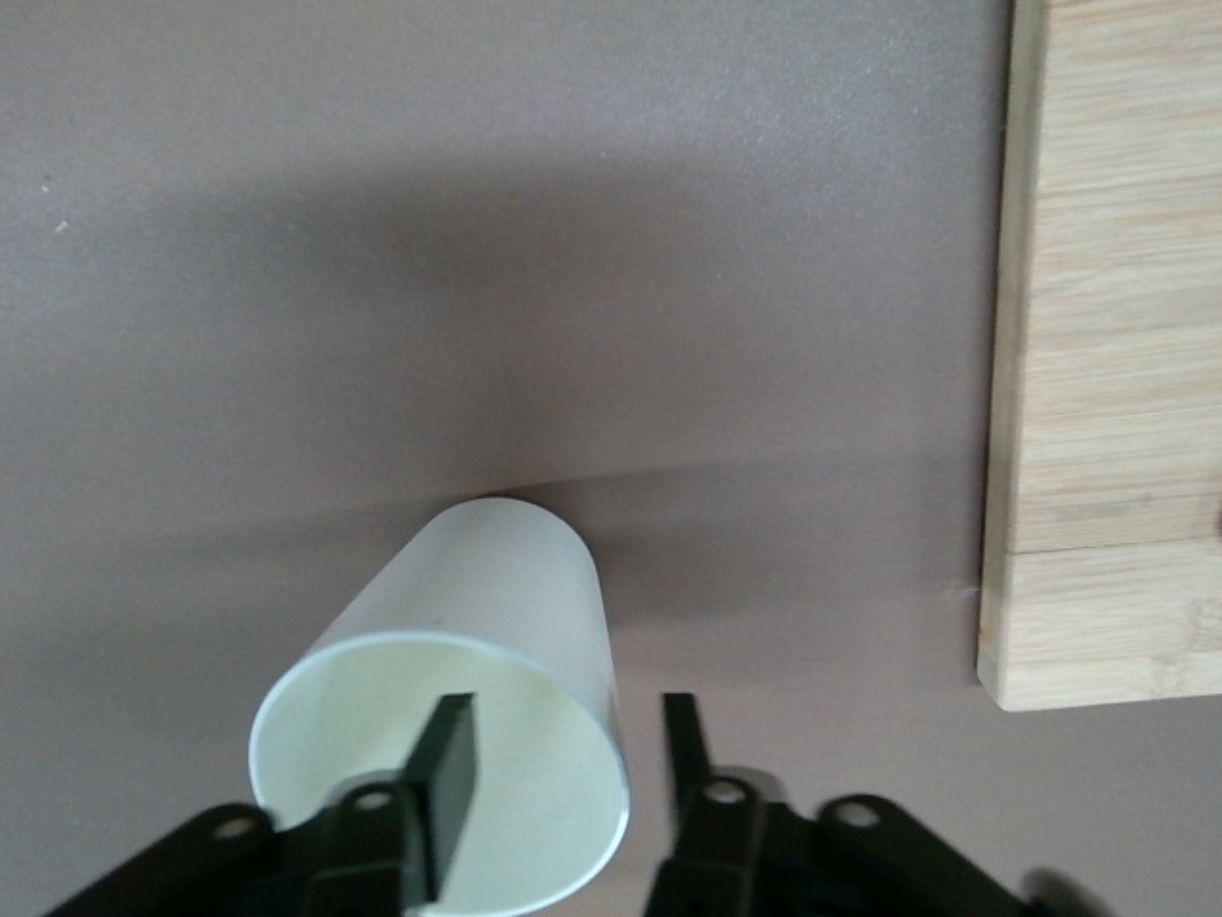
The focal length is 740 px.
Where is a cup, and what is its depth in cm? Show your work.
Pixel: (485, 610)
Edge pixels: (348, 605), (613, 850)
Span in the image = √((613 - 348)² + (850 - 605)²) = 361 px
True span ≈ 7.2 cm
Distance from the camera = focal length × true span / span in the image = 740 × 7.2 / 361 = 14.8 cm
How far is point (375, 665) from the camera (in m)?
0.19
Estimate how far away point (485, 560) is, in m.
0.16
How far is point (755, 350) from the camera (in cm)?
19.2
